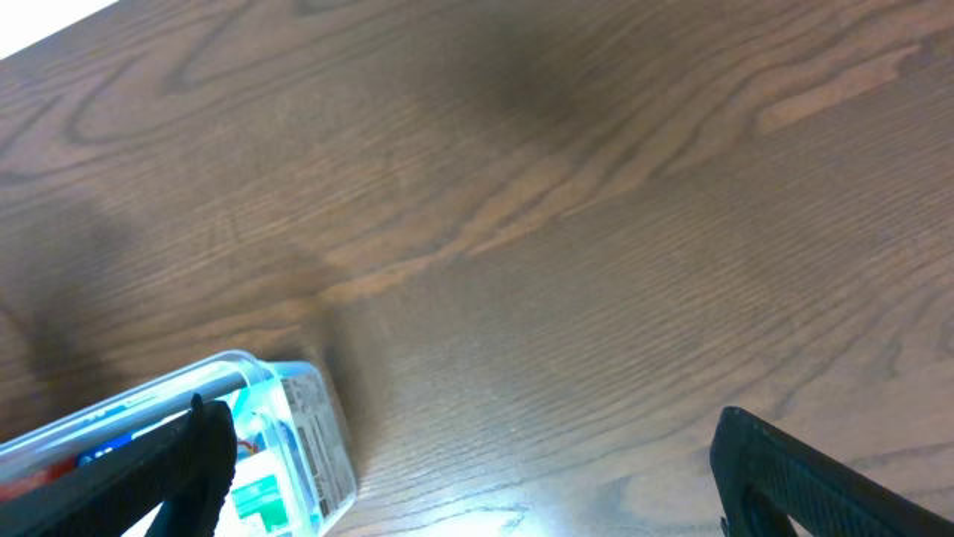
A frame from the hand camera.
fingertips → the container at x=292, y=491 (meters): 0.25
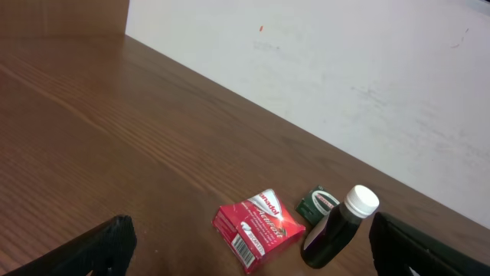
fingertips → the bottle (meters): 0.21
